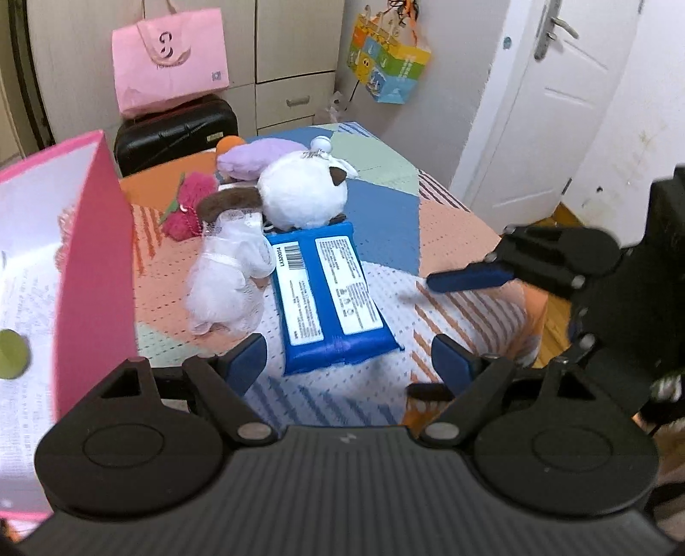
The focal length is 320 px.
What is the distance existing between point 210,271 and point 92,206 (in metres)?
0.10

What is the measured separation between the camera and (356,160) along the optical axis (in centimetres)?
38.8

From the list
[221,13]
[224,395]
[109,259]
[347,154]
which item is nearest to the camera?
[224,395]

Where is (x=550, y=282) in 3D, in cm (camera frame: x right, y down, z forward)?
(12.2, 0.4, 16.0)

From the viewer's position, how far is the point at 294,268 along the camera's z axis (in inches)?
9.60

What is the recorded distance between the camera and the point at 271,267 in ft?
0.73

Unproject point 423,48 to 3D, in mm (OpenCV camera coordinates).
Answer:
(221, -624, 687)

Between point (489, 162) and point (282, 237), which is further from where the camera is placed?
point (489, 162)

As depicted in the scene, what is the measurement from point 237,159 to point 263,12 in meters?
0.86

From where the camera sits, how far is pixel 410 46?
0.69 m

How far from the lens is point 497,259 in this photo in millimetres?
184

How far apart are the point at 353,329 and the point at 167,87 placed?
0.80 meters

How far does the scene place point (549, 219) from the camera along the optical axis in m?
1.45

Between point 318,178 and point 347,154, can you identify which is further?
point 347,154

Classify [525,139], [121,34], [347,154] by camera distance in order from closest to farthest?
[347,154], [121,34], [525,139]

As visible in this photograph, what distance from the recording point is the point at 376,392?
0.21 metres

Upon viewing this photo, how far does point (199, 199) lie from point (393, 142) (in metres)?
0.89

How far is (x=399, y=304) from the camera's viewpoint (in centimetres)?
25.9

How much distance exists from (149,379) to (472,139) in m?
0.88

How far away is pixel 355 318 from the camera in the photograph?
0.740 feet

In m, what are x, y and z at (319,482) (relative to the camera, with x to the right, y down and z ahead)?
(-0.004, 0.034, 0.045)

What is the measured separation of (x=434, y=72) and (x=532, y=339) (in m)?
0.74

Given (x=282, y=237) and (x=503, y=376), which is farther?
(x=282, y=237)
